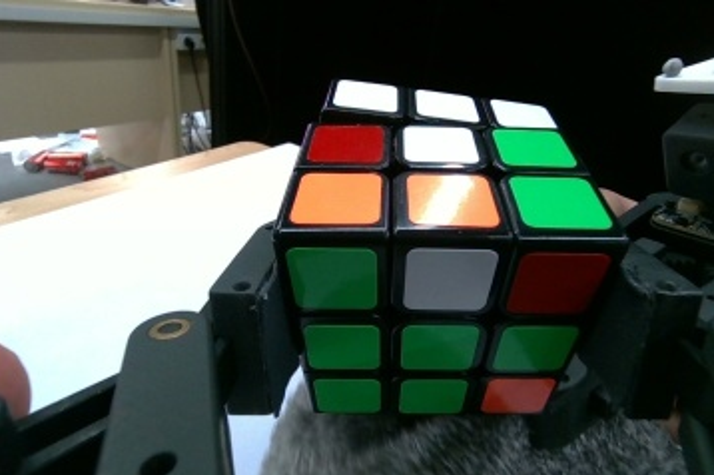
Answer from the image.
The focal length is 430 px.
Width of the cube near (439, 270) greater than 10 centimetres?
No.
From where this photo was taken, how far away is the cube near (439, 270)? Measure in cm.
About 8.1 centimetres.
